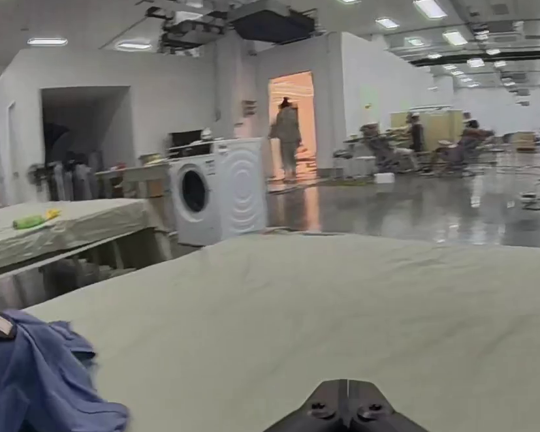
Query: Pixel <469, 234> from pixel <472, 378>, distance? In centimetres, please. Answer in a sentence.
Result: The segment joining pixel <469, 234> and pixel <472, 378> has a length of 276.1 cm.
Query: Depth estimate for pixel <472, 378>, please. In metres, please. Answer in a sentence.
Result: The estimated depth of pixel <472, 378> from the camera is 0.364 m.
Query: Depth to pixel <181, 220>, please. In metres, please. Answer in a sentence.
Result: The range from the camera to pixel <181, 220> is 3.188 m.
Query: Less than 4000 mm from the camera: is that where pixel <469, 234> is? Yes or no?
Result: Yes
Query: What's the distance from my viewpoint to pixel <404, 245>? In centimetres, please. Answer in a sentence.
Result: Seen from the camera, pixel <404, 245> lies at a depth of 94.9 cm.
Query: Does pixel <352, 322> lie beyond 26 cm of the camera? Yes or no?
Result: Yes
